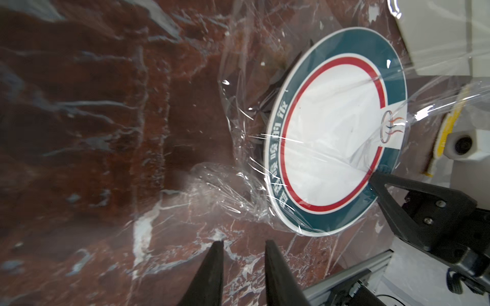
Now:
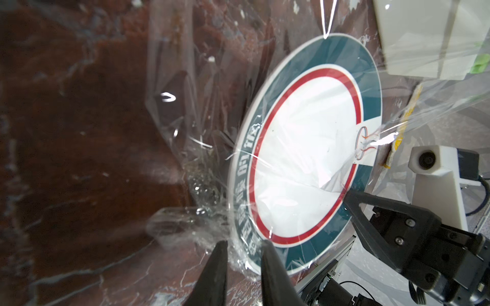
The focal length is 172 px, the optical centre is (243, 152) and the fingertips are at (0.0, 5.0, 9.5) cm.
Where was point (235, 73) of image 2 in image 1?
[275, 71]
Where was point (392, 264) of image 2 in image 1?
[420, 243]
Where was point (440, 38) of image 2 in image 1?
[463, 41]
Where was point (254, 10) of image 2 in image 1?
[290, 31]
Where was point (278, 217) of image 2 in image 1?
[306, 185]
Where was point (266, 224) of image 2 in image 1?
[295, 190]
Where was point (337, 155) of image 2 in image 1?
[360, 135]
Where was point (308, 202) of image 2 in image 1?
[334, 176]
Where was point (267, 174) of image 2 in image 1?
[295, 147]
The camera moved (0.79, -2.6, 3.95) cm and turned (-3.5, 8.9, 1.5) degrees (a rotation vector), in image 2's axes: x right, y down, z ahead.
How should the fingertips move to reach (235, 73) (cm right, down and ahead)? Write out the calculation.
In image 1: (275, 71)
Lens distortion: small, but non-square pixels can throw off triangulation
Estimated depth ~ 8.8 cm
Right of the camera ~ -0.4 cm
Down from the camera ~ -3.8 cm
From the fingertips = (right, down, depth) - fingertips = (-0.4, -3.8, 8.8) - (0.0, 5.0, 9.5) = (-0.4, -8.8, -0.7) cm
Would closing now pinch that exact spot? no
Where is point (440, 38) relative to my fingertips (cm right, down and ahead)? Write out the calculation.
In image 1: (463, 41)
Lens distortion: small
Without the rotation = (463, 41) rotated by (3.5, -8.9, -1.5) degrees = (408, 40)
Parallax in x = 408 - 440 = -32 px
Pixels from centre = 408 - 243 = 165 px
Depth = (focal length * move right - pixels from centre * move ahead) / parallax = (172 * 0.79 - 165 * 3.95) / (-32) = (135.88 - 651.75) / (-32) = -515.87 / (-32) = 16.1 cm
Right of the camera ~ 18.5 cm
Down from the camera ~ -10.1 cm
From the fingertips = (right, down, depth) - fingertips = (18.5, -10.1, 16.1) - (0.0, 5.0, 9.5) = (18.5, -15.1, 6.6) cm
Would closing now pinch that exact spot? no
